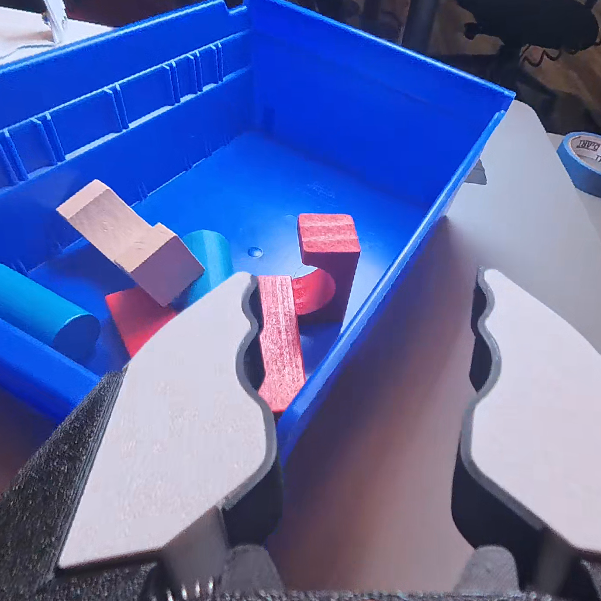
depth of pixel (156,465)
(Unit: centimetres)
7.6
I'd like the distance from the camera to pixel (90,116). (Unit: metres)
0.293
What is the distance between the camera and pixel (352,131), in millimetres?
371
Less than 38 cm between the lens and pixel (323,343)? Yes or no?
Yes.
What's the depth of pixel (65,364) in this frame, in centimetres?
20.4
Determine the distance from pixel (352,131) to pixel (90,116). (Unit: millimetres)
181
